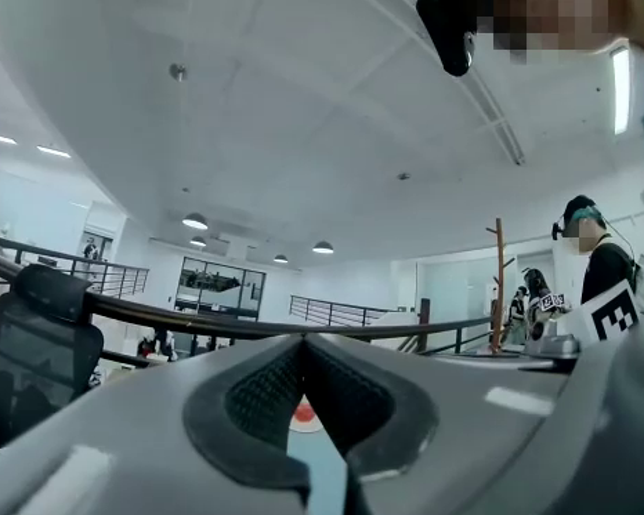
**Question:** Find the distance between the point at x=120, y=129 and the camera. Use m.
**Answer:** 1.8

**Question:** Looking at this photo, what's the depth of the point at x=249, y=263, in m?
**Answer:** 7.1

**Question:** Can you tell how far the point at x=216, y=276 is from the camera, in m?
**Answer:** 6.8

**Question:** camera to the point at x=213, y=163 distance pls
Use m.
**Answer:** 3.8

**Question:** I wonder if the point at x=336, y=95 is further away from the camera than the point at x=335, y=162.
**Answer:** No.

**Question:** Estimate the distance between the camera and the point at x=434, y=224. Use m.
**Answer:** 4.1

